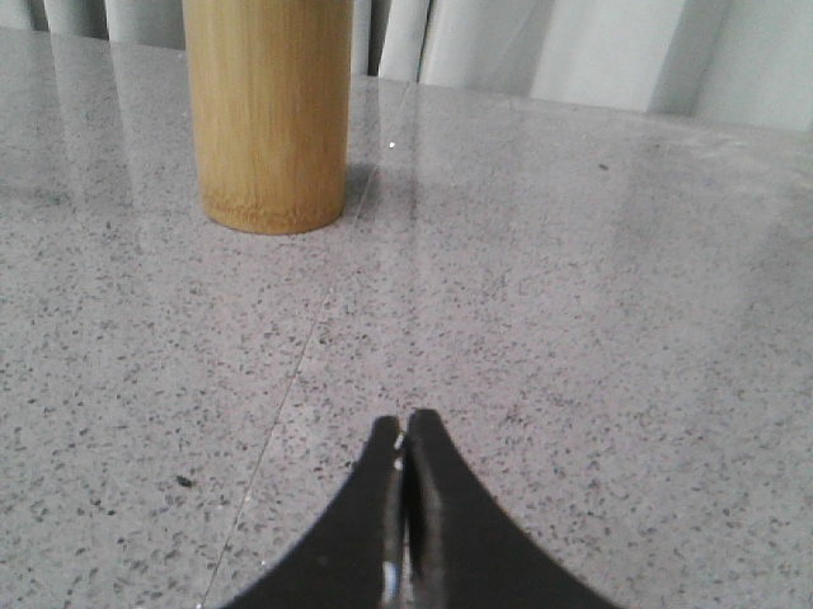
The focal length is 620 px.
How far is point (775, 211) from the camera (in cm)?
43.3
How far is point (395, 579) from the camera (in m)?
0.066
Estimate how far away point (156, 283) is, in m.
0.277
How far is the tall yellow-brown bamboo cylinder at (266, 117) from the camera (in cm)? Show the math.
Physical size ≈ 8.0 cm
Endpoints: (192, 117), (351, 117)
Size in the image = 351 − 192 = 159 px
Depth = focal length × physical size / size in the image = 620 × 8.0 / 159 = 31.2 cm
